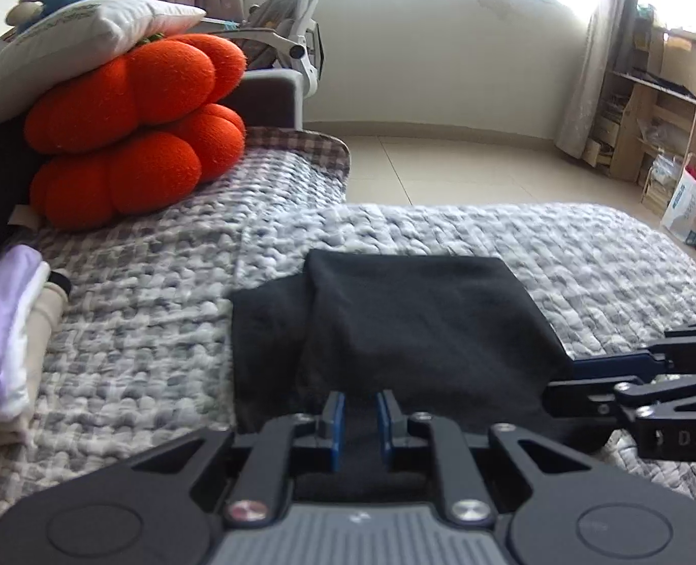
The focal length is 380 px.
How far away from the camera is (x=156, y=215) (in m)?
0.445

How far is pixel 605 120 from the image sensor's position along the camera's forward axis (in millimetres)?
1880

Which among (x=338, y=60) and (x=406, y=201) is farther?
(x=338, y=60)

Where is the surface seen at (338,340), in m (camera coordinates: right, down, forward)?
(-0.005, 0.032, 0.209)

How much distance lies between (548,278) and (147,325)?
1.190 feet

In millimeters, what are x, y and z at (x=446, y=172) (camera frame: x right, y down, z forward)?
(469, -535, 1730)

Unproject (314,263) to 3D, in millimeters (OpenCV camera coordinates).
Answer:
(-23, -13, 256)

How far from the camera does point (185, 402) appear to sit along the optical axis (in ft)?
0.750

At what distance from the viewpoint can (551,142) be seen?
2.211 m

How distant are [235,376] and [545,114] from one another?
2.630 m

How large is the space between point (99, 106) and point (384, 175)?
1402 mm

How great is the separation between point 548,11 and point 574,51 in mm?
320

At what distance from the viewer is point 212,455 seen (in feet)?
0.237

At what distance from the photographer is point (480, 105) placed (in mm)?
2099

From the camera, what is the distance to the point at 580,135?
6.513ft

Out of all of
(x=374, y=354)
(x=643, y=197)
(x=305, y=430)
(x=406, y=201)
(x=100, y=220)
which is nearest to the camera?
(x=305, y=430)

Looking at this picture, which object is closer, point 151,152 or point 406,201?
point 151,152

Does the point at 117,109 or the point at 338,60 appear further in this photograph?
the point at 338,60

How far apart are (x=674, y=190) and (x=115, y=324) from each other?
2.299 meters

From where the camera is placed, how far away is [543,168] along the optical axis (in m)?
1.920

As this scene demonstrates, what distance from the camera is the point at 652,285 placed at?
1.033 ft

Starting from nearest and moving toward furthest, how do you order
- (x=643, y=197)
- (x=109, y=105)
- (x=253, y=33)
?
(x=109, y=105), (x=253, y=33), (x=643, y=197)

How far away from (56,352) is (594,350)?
45.5 cm
